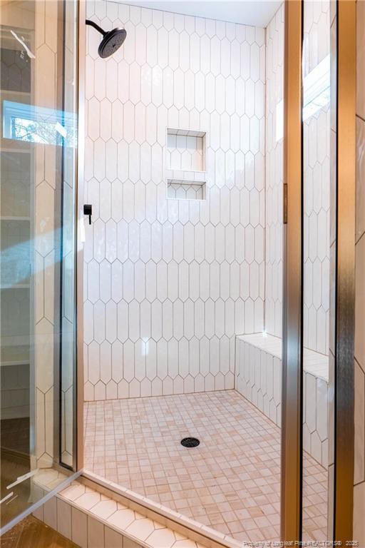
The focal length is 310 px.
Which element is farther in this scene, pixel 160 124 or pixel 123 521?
pixel 160 124

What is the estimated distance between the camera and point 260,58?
2.45 meters

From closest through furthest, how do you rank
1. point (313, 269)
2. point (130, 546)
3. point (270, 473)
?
1. point (313, 269)
2. point (130, 546)
3. point (270, 473)

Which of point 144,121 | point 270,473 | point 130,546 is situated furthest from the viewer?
point 144,121

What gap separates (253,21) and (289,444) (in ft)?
9.29

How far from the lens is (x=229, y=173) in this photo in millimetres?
2418

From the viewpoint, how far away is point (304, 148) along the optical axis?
0.80 metres

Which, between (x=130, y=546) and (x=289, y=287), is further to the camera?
(x=130, y=546)

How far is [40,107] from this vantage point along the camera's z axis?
3.82ft

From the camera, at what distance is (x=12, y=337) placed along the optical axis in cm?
111

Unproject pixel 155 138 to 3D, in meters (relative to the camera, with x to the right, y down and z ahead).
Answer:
(-0.20, -0.99, 2.27)

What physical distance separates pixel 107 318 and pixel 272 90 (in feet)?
6.93

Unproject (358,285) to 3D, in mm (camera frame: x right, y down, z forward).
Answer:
(343, 21, 605)

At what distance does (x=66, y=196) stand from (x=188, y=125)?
139 centimetres

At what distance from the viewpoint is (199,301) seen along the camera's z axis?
2.39 m

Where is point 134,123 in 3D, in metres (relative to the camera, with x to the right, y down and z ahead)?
(-0.35, -1.08, 2.23)

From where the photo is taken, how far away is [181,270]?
2.35 m

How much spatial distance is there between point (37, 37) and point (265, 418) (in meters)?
2.21

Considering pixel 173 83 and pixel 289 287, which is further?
pixel 173 83

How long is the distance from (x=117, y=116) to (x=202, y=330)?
1.68m

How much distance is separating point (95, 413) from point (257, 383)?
1083 mm

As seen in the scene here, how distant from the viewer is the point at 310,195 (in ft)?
2.58

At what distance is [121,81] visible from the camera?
2197mm
